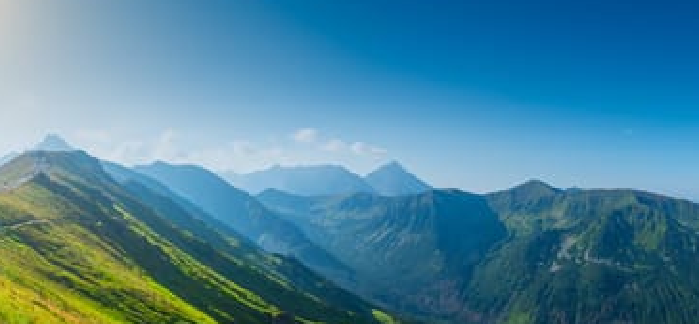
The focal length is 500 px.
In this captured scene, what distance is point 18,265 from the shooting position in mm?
89680

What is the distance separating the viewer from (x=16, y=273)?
3048 inches

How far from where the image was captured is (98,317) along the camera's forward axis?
68.4 metres

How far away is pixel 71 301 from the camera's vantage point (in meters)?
72.4

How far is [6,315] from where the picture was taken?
30661 millimetres

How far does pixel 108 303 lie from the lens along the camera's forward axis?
288 feet

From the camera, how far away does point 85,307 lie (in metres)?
72.9

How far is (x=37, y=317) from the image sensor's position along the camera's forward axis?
37.8m
